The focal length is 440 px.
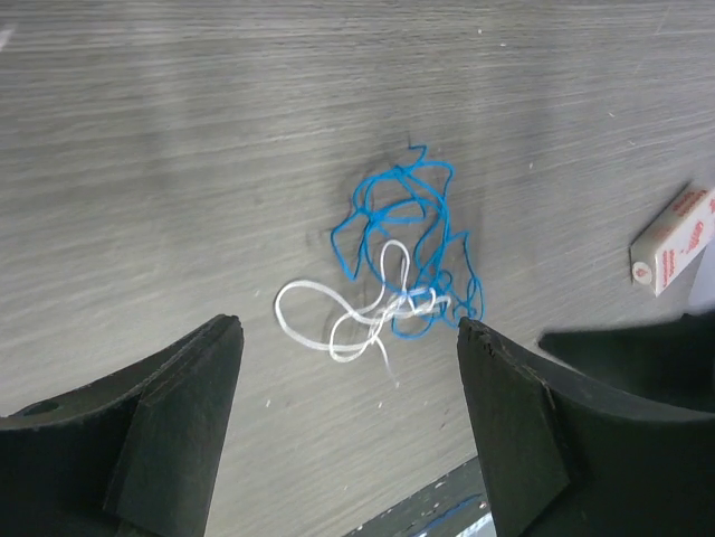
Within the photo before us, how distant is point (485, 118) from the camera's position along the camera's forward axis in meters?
0.282

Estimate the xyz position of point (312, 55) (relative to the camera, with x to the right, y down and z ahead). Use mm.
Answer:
(-22, -103, 210)

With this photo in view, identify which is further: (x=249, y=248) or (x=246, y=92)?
(x=249, y=248)

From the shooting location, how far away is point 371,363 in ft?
1.019

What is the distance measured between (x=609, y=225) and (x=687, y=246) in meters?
0.123

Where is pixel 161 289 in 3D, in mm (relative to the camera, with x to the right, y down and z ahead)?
(-96, 9, 213)

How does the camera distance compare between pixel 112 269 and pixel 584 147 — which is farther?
pixel 584 147

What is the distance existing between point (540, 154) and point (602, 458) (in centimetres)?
30.2

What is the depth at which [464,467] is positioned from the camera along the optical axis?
1.435 ft

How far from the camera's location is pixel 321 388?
29.4 centimetres

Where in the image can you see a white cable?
(335,322)

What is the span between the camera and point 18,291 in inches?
7.16

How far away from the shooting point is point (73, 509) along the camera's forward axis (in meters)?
0.063

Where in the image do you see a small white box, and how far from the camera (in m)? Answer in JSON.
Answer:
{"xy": [674, 237], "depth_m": 0.437}

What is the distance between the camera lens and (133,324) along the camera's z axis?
212 mm

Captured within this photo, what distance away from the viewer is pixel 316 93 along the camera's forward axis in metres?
0.218

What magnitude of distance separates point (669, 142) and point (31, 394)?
1.741ft

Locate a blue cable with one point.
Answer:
(401, 220)

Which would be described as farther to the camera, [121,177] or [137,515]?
[121,177]

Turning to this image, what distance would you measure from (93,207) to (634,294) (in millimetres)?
533
